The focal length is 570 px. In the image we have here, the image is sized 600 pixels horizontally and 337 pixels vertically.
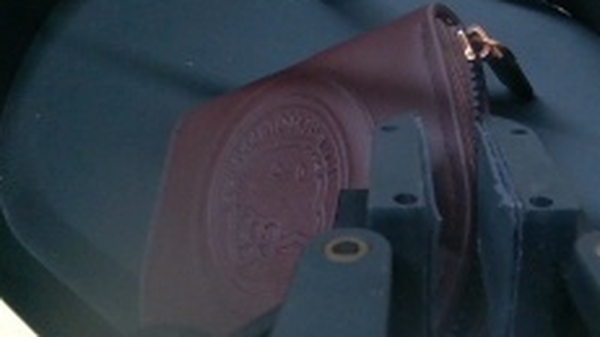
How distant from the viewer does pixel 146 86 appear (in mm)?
237

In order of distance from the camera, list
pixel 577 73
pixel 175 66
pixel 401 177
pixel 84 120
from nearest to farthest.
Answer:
1. pixel 401 177
2. pixel 577 73
3. pixel 175 66
4. pixel 84 120

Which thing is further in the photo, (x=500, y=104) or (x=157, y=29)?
(x=157, y=29)

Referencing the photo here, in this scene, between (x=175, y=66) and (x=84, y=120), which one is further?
(x=84, y=120)

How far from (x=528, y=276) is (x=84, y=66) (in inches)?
9.28

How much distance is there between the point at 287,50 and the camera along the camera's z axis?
200 mm

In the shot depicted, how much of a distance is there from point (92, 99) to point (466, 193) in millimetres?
200

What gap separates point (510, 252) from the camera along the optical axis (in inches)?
2.97

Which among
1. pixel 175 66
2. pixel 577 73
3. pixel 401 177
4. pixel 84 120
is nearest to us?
pixel 401 177

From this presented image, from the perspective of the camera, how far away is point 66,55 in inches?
10.85

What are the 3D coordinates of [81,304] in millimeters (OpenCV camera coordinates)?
(-76, 48, 222)

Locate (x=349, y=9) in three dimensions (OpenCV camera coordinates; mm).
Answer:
(17, -55, 190)

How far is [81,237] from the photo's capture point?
0.768ft

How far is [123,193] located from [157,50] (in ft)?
0.19

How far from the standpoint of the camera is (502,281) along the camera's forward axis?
79mm

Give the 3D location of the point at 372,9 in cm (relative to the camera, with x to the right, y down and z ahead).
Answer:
(2.4, -5.3, 18.4)

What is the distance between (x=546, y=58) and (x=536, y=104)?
1.4cm

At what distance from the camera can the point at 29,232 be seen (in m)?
0.25

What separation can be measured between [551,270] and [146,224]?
167mm

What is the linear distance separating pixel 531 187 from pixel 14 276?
0.21 meters

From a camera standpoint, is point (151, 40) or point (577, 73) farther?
point (151, 40)

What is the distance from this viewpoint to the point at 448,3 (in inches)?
6.63

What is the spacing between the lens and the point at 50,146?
0.863ft
